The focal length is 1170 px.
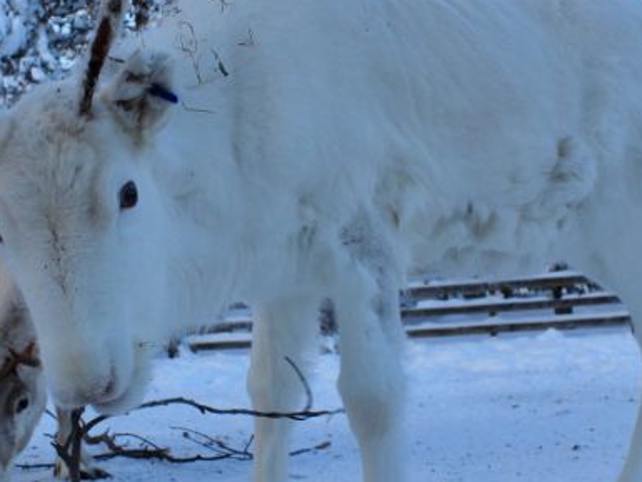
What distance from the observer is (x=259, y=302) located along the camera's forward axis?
340cm

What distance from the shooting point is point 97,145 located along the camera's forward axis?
8.73 ft

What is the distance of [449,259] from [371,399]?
0.78 m

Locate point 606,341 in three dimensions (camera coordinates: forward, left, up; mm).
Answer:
(15682, -3686, -1315)

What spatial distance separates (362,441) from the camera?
303 centimetres

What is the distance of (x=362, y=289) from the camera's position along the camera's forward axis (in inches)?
121

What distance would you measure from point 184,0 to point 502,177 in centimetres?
111

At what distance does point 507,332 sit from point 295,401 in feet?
51.0

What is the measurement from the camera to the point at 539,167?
12.0 feet

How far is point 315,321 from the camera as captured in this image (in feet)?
11.6

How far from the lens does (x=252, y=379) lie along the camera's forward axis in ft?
11.4

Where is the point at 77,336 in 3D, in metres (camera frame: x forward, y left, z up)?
(2.46, 0.52, -0.20)

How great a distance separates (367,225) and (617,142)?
1104mm

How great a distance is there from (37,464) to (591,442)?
3.23 meters

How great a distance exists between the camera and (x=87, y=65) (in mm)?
2720

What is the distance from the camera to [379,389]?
9.90 feet

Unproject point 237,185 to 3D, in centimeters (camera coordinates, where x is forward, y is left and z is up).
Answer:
(306, 22, 14)
